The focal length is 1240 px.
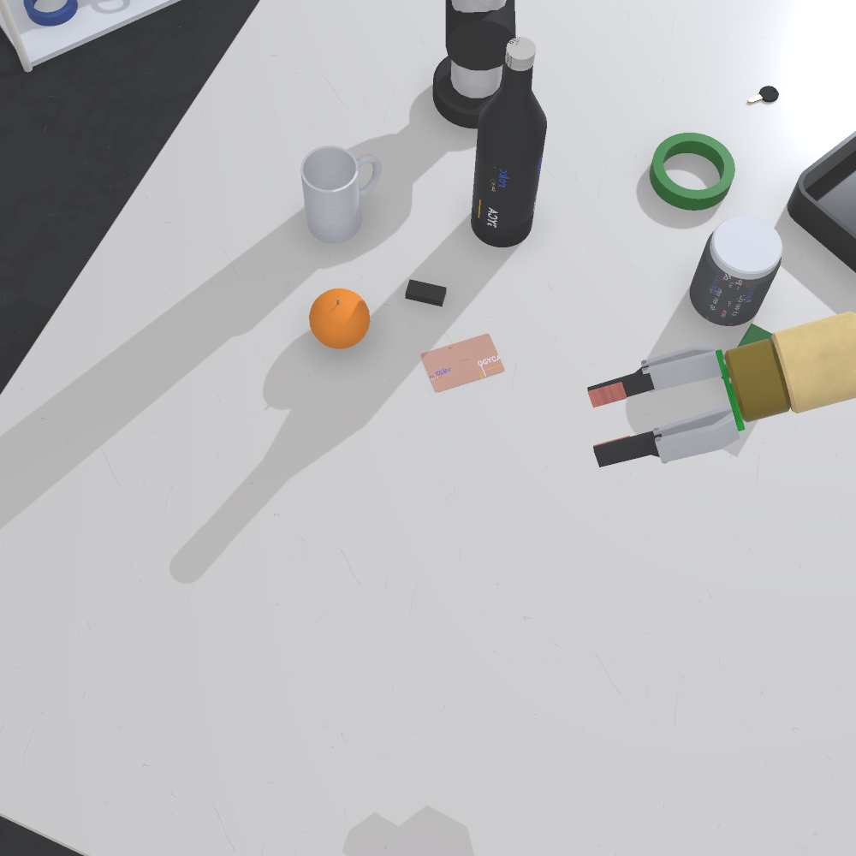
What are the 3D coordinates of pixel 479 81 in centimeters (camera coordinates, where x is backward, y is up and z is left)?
(-154.3, 43.2, -6.5)

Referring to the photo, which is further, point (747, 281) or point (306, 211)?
point (306, 211)

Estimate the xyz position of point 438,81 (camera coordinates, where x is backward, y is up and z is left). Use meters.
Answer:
(-1.581, 0.443, -0.014)

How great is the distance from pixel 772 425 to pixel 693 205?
1.003ft

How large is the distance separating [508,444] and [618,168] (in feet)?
1.37

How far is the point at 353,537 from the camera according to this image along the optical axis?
134.5cm

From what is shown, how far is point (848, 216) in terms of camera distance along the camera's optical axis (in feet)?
5.04

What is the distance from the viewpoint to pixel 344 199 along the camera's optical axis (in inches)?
56.72

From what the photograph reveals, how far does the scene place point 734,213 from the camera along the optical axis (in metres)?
1.54

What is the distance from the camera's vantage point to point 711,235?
1.41 meters

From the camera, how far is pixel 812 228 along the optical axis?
1.52 metres

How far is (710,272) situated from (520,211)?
0.757 feet

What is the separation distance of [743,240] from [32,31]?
173.3 cm

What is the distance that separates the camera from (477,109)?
1563 mm

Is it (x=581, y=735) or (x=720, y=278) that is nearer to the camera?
(x=581, y=735)

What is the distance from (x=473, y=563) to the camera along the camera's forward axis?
4.375 feet

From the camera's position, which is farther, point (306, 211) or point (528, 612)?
point (306, 211)
